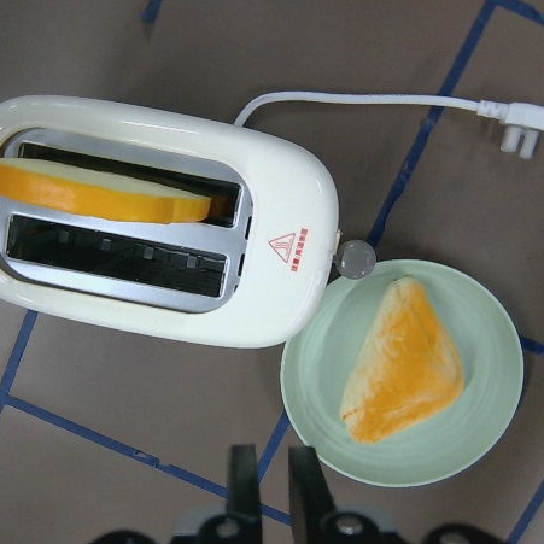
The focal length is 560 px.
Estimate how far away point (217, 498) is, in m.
0.51
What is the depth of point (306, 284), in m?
0.32
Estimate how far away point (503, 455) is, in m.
0.49
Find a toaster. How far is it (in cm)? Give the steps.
Location: (234, 278)
Opposite edges: (125, 329), (167, 112)
Apparent size = √((167 - 125)² + (329 - 112)²) = 221 px
Physical size ≈ 12.7 cm
Distance from the camera = focal length · physical size / apparent size = 560 · 12.7 / 221 = 32.2 cm
